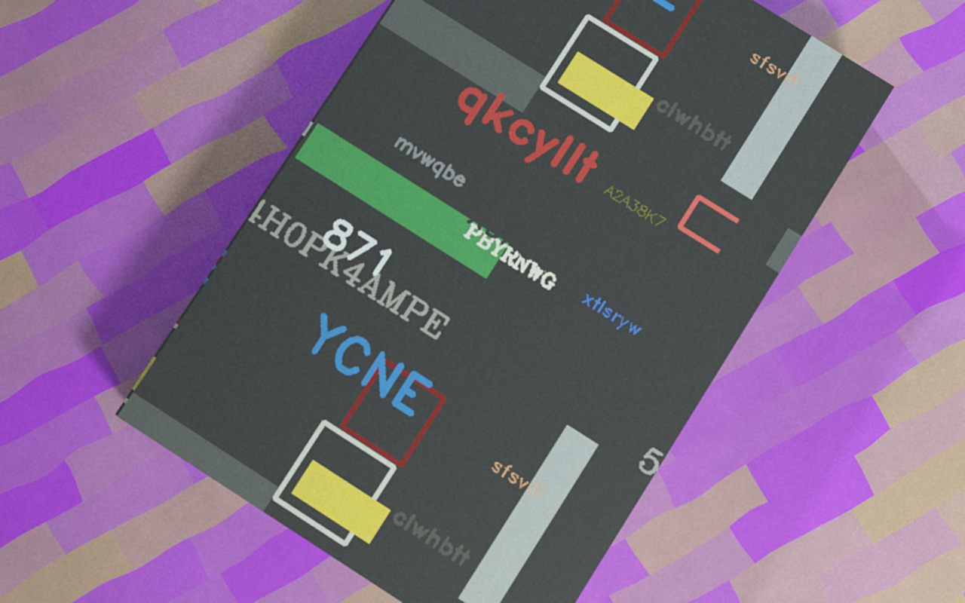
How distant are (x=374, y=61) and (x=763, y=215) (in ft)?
0.349

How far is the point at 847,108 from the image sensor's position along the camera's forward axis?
332 millimetres

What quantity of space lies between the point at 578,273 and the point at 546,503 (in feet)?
0.189

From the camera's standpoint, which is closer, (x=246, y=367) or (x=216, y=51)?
(x=246, y=367)

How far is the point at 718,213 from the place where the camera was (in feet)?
1.079

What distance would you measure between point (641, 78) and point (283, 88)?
9.7cm

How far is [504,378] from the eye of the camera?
1.063 feet

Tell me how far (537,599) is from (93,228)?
0.501ft

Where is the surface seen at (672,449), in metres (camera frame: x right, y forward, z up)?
(0.050, 0.343, -0.039)

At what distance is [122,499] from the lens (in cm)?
34.1

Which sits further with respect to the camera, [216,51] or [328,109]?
[216,51]

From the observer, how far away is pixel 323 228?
32.8 cm

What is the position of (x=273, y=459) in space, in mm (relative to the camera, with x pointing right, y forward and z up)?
(-52, 322, -39)

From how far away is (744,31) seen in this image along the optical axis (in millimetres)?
334

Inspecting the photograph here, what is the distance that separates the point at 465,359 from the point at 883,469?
115 mm

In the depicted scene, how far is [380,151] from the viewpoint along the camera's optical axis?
1.084 feet

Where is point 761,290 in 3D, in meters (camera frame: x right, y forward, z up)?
(0.070, 0.327, 0.003)

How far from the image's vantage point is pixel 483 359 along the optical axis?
1.065 ft

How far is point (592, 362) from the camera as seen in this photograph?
12.78 inches

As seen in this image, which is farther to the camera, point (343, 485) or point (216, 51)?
point (216, 51)

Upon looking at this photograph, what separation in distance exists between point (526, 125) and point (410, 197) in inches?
1.37
